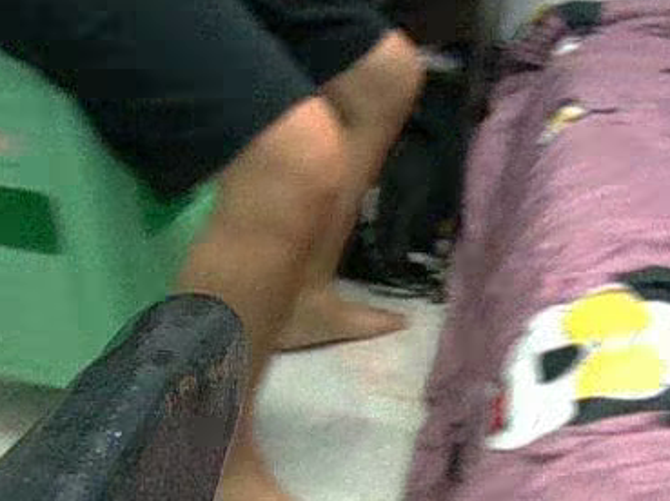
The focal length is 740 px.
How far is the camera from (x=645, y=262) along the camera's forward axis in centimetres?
58.9

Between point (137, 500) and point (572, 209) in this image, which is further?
point (572, 209)

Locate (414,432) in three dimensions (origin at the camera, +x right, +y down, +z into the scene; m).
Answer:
(0.112, 0.258, 1.029)

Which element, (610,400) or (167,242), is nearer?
(610,400)

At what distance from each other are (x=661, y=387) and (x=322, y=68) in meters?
0.645

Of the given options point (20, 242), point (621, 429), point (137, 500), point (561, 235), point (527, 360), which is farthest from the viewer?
point (20, 242)

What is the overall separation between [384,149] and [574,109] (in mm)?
270

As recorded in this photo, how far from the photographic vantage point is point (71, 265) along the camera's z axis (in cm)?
90.6

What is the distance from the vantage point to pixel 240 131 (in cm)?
68.4

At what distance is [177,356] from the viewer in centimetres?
8.1

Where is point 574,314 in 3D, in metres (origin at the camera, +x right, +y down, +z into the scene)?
(0.179, 0.048, 0.538)

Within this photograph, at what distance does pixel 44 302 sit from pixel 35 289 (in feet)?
0.059

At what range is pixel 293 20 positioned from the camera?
919mm

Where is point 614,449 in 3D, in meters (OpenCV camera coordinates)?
(0.148, 0.105, 0.373)

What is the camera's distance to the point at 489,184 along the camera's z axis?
1323 millimetres

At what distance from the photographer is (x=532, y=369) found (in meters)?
0.511

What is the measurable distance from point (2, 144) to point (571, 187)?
62.9 cm

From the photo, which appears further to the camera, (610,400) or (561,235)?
(561,235)

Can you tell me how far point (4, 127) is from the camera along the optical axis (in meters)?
0.885

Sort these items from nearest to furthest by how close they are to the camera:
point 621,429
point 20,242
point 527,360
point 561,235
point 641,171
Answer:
point 621,429, point 527,360, point 561,235, point 641,171, point 20,242

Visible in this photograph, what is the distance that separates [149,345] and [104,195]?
82.1cm

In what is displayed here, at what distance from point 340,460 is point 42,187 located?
49.3 cm

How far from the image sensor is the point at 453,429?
643 mm
